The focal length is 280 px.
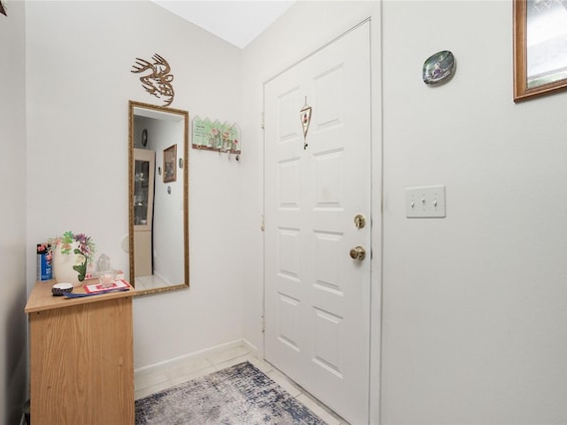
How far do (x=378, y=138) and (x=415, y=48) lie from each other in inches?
15.6

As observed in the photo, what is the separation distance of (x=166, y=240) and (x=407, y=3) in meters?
1.96

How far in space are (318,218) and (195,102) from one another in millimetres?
1317

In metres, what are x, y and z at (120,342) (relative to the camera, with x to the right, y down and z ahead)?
(-0.78, 0.62, 1.33)

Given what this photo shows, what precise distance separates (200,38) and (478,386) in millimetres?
2629

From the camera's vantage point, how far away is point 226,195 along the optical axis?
2293 millimetres

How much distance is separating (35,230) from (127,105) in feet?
3.03

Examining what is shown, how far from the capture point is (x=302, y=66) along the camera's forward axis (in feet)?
5.73

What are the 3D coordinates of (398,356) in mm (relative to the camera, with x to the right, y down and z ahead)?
(530, 664, 1293)

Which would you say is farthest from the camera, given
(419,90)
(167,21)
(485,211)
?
(167,21)

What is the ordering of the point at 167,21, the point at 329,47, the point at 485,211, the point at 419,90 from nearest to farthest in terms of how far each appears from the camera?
the point at 485,211 < the point at 419,90 < the point at 329,47 < the point at 167,21

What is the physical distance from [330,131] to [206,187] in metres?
1.10

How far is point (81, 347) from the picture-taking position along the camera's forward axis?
1.24 metres

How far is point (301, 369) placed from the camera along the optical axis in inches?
69.9

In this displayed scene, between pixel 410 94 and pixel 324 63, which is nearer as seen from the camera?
pixel 410 94

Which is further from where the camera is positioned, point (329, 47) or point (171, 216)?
point (171, 216)

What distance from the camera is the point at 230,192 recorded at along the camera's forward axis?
231 cm

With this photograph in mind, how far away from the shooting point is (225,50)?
2.27m

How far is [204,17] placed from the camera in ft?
6.65

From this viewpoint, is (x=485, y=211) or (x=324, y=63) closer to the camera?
(x=485, y=211)

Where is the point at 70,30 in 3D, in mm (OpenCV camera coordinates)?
(-1257, -1073, 1650)

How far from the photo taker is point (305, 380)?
68.7 inches

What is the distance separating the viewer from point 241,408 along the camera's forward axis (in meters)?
1.60
